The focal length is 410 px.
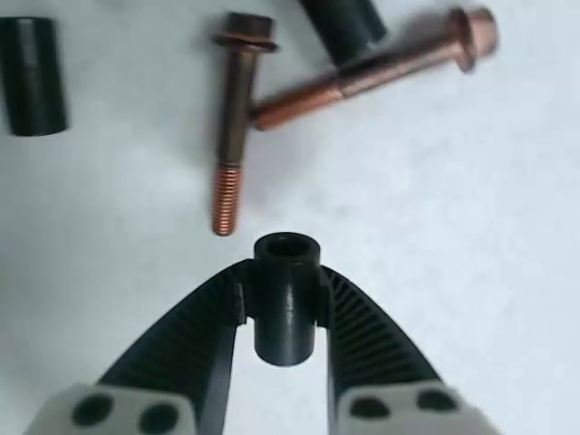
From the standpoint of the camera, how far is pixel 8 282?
0.164 m

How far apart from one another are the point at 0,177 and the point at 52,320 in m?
0.062

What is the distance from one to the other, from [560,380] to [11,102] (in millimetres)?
233

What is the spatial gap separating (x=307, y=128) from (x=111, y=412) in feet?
0.328

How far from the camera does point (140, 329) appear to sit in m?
0.172

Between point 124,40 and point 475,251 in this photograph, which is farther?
point 475,251

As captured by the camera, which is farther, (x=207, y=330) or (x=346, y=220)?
(x=346, y=220)

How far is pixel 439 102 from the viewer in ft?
0.442

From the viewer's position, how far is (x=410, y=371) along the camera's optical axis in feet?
0.284

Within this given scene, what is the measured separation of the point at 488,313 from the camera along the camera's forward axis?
6.51 inches

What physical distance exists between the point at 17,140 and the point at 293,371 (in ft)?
0.456

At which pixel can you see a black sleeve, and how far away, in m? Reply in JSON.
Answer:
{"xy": [287, 314], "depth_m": 0.119}

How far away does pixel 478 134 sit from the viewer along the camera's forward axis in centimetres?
13.9

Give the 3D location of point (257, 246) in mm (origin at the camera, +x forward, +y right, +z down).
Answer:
(121, -12, 9)

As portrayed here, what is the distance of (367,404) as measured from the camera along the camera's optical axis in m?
0.075

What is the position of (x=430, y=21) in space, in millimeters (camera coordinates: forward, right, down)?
(126, 40, -60)

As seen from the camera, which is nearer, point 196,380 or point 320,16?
point 196,380

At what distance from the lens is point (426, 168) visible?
143 mm
